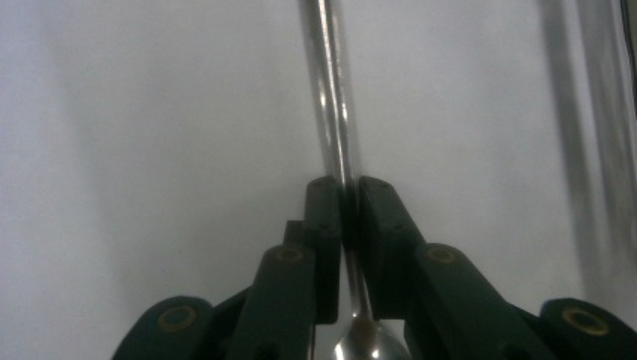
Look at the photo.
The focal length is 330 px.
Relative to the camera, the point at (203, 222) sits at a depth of 11.0 cm.
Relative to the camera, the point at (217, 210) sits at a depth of 10.9 cm.
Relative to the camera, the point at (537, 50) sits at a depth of 10.4 cm.
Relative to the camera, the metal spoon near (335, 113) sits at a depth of 10.6 cm.
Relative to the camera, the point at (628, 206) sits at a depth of 11.0 cm.
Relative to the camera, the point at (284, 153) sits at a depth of 10.8 cm.
